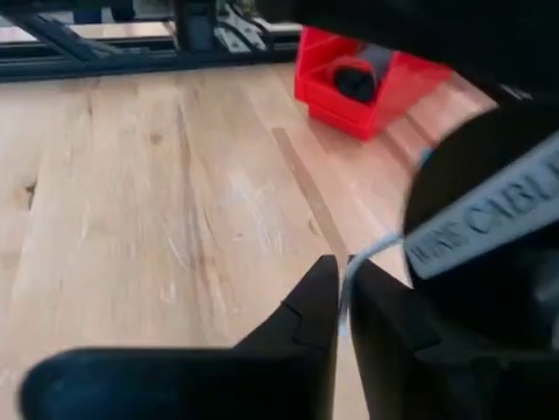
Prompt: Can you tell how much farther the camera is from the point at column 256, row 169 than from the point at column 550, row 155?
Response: 297mm

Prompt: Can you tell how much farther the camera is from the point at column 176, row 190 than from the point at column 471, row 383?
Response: 291mm

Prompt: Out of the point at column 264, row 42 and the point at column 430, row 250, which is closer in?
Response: The point at column 430, row 250

